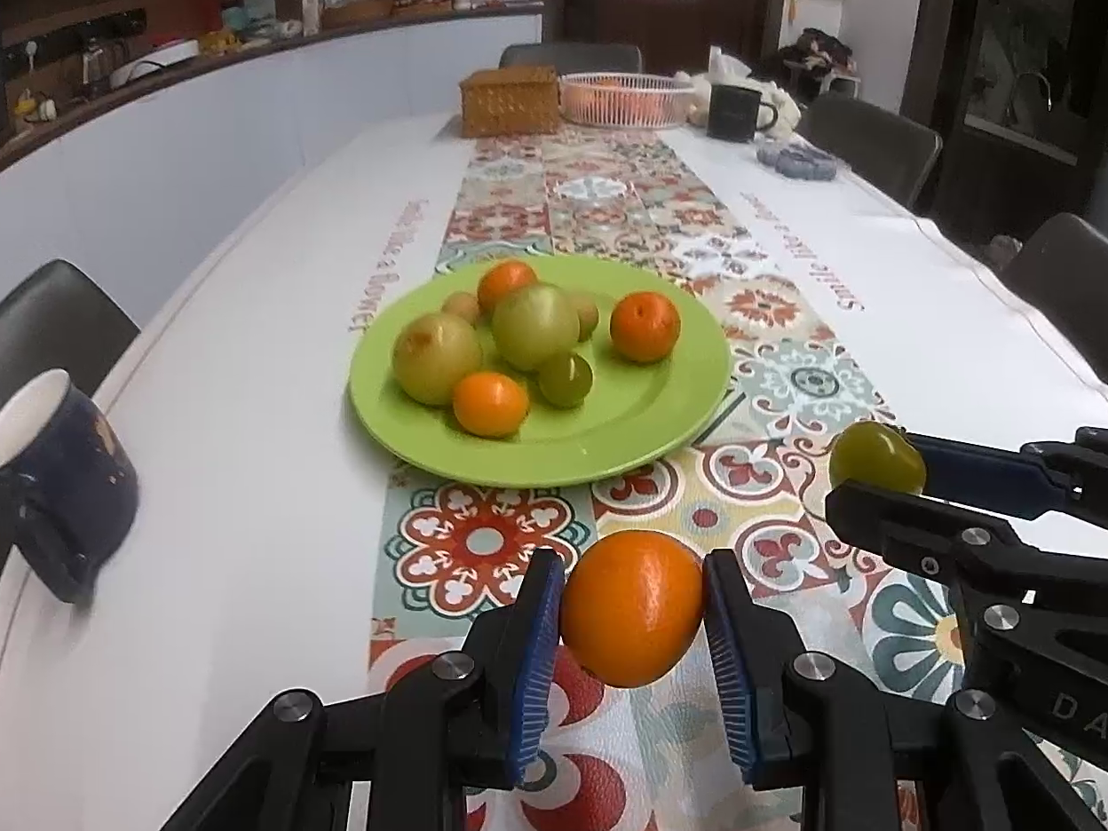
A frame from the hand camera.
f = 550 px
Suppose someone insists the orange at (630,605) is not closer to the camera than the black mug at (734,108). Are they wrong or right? wrong
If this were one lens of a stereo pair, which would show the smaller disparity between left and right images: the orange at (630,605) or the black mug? the black mug
